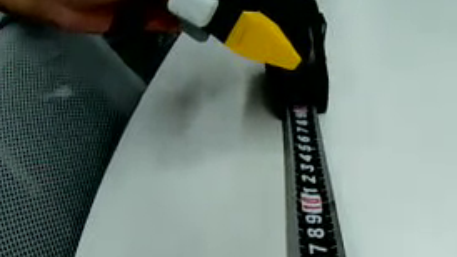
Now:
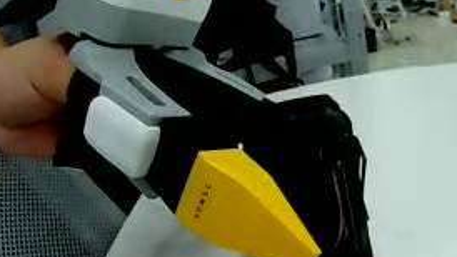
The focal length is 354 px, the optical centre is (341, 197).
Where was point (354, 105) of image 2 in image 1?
[324, 10]
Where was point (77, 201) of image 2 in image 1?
[109, 77]
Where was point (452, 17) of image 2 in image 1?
out of view
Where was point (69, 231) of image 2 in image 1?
[103, 99]
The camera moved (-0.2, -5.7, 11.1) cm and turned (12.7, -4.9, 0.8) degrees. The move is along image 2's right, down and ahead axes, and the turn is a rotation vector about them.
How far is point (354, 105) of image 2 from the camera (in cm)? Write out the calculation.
In image 1: (324, 10)
Lens distortion: too large to triangulate
Depth ~ 39.8 cm
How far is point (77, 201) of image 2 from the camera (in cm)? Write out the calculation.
In image 1: (109, 77)
Lens distortion: too large to triangulate
Depth ~ 24.3 cm
